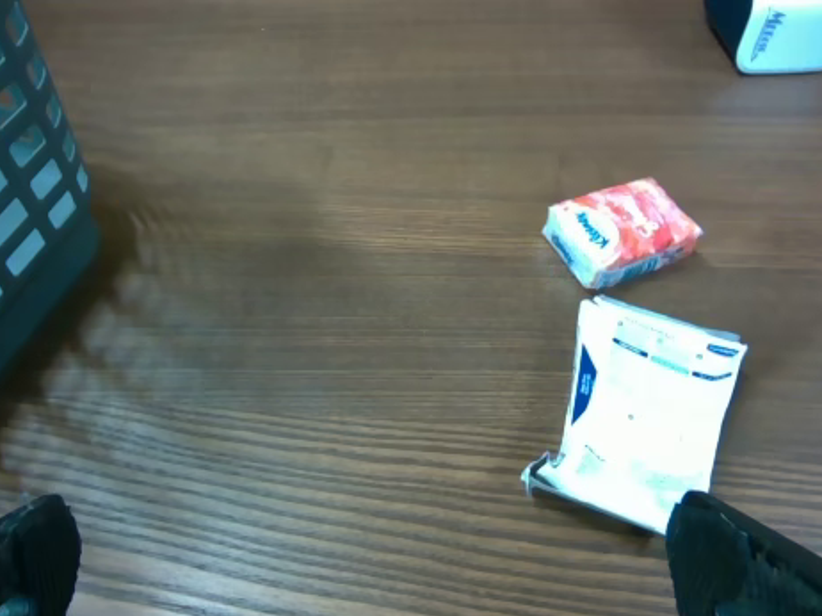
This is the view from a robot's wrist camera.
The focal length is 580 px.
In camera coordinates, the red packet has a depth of thirty-three centimetres.
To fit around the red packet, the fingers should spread seven centimetres.
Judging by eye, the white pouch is twenty-seven centimetres from the camera.
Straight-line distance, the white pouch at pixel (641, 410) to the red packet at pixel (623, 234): eleven centimetres.
